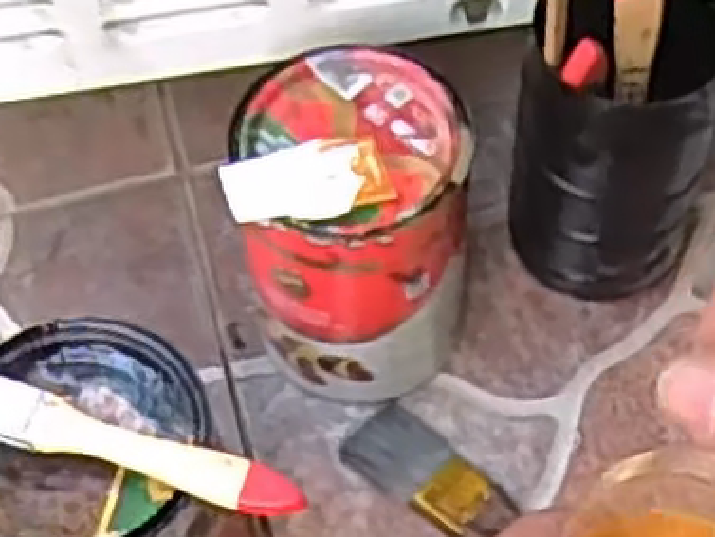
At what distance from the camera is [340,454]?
24.23 inches

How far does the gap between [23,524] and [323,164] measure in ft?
0.611

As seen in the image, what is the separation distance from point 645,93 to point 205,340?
9.55 inches

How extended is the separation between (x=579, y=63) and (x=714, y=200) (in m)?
0.185

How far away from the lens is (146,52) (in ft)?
1.968

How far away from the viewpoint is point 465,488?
0.604 m

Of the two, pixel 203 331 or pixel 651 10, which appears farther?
pixel 203 331

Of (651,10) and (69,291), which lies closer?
(651,10)

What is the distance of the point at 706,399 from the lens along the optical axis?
0.841ft

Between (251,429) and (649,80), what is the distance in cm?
24.2

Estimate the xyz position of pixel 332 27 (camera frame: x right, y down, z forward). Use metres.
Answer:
(-0.011, -0.109, 0.608)

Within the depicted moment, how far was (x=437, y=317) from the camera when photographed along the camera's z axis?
0.619 m

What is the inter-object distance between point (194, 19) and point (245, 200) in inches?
4.20

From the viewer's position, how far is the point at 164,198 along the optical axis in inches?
27.64

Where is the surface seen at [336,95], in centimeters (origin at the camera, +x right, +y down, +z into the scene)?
(-0.9, -7.3, 56.8)

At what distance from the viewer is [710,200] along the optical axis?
26.89 inches

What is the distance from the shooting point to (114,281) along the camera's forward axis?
676 millimetres

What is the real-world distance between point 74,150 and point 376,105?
22.9 centimetres

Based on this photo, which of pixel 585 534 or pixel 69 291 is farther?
pixel 69 291

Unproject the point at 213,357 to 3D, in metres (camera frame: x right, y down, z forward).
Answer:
(-0.071, 0.044, 0.655)

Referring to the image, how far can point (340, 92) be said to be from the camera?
1.866 ft

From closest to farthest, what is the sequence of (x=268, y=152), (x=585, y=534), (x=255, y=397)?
(x=585, y=534)
(x=268, y=152)
(x=255, y=397)

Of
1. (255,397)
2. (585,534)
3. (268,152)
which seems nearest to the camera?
(585,534)
